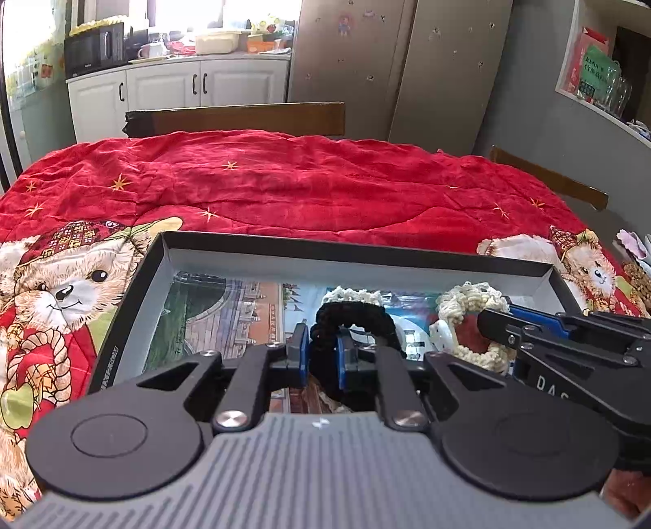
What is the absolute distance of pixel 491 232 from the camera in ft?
1.011

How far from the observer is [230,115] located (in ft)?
1.738

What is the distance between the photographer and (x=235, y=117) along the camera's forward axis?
0.532 m

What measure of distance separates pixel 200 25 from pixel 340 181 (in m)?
1.882

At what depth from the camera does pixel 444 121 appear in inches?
47.04

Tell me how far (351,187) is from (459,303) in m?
0.186

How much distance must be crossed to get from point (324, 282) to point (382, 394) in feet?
0.452

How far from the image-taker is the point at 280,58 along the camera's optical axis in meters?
1.271

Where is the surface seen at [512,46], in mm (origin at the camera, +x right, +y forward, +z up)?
(887, 943, 989)

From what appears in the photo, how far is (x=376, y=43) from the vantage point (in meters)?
0.961

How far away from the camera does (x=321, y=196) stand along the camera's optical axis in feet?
1.002

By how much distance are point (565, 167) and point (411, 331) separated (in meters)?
1.140

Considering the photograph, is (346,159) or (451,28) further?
(451,28)

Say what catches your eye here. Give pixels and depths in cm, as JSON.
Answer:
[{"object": "shallow black box", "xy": [325, 248], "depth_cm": 19.7}, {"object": "cream crocheted scrunchie", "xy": [468, 301], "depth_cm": 18.2}, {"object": "red quilt", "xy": [305, 187], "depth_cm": 30.8}]

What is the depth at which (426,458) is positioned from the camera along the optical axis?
0.046 metres

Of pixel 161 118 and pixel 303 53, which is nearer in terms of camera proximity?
pixel 161 118

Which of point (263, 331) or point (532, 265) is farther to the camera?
point (532, 265)

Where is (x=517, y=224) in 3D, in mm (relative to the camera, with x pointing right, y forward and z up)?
(252, 331, 43)
